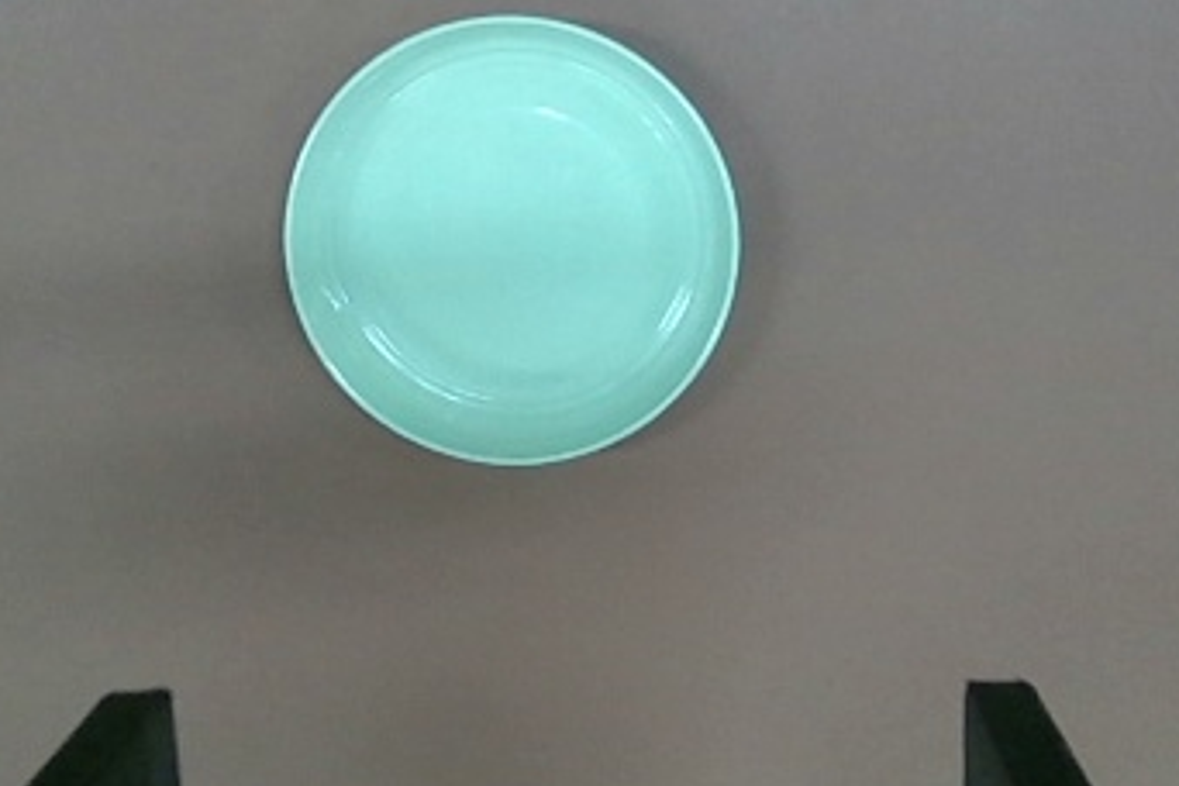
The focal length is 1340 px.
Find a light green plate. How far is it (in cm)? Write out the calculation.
Pixel: (508, 215)
Opposite edges: (411, 38), (613, 442)
Apparent size = √((613 − 411)² + (442 − 38)²) = 452 px
Real size ≈ 19.9 cm
Depth = focal length × real size ÷ apparent size = 1340 × 19.9 ÷ 452 = 59.0 cm
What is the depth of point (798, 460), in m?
0.620
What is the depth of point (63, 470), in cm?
62.8
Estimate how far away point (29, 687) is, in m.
0.644
